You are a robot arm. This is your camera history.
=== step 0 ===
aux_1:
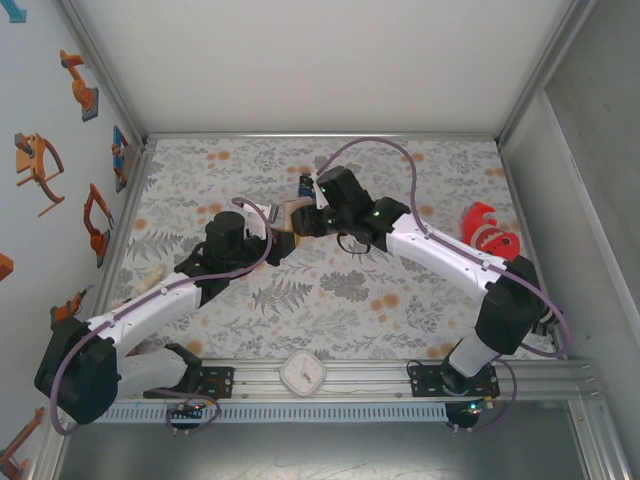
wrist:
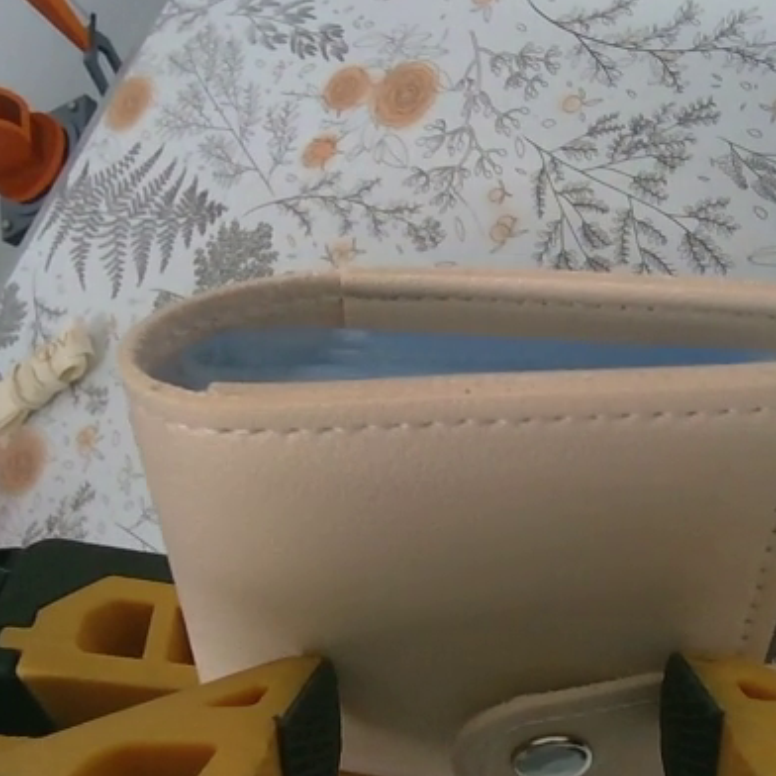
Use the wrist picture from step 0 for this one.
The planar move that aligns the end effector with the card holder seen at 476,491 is 0.3 cm to the left and 3.2 cm up.
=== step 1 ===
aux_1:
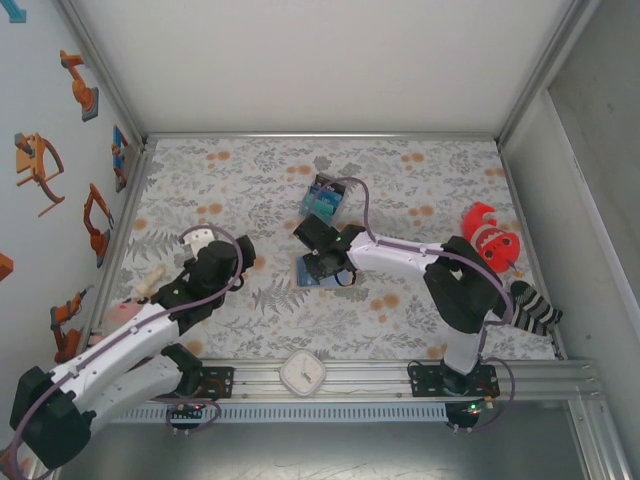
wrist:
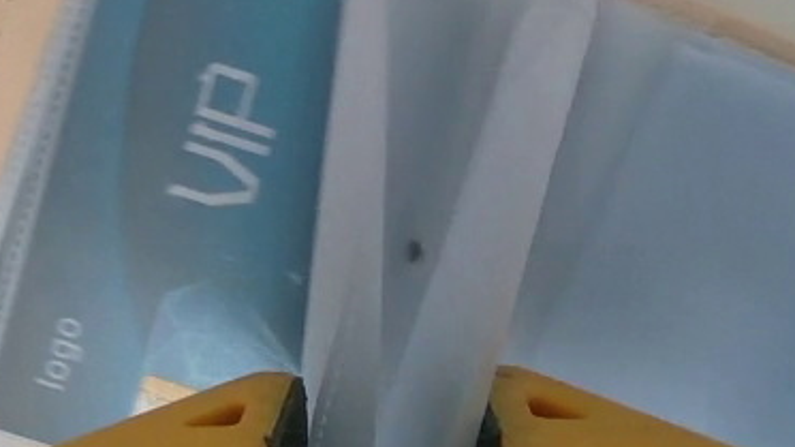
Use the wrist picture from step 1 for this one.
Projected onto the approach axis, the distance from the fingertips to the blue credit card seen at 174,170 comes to 4.0 cm.
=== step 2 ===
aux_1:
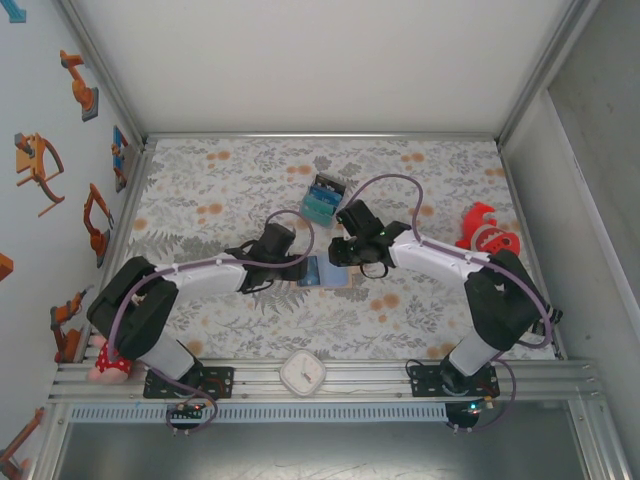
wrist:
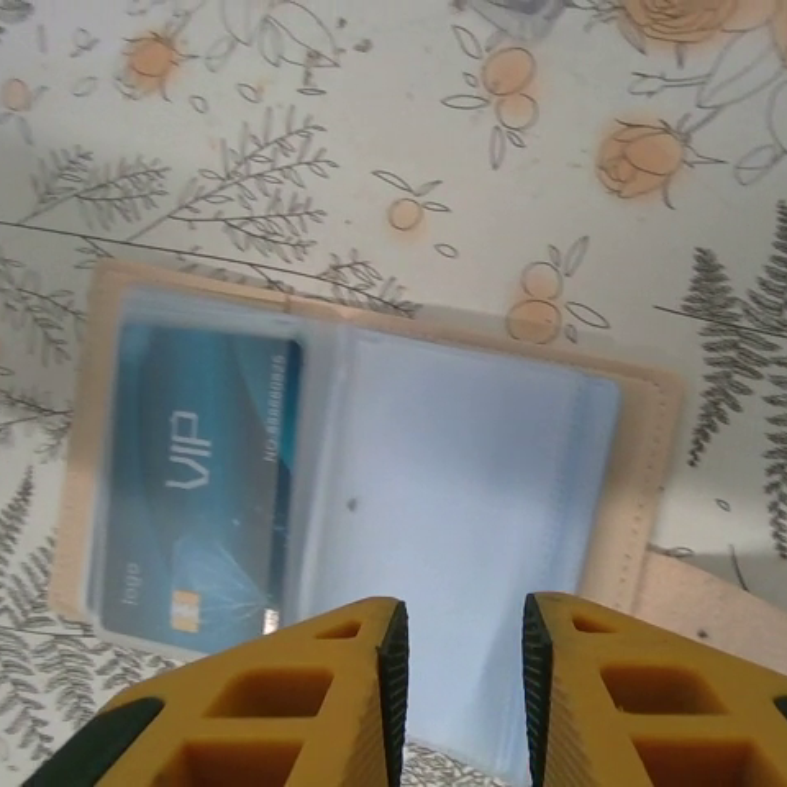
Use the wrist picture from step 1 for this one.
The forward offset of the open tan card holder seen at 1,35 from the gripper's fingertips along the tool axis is 5.6 cm.
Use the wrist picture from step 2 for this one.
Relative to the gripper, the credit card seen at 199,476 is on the left.
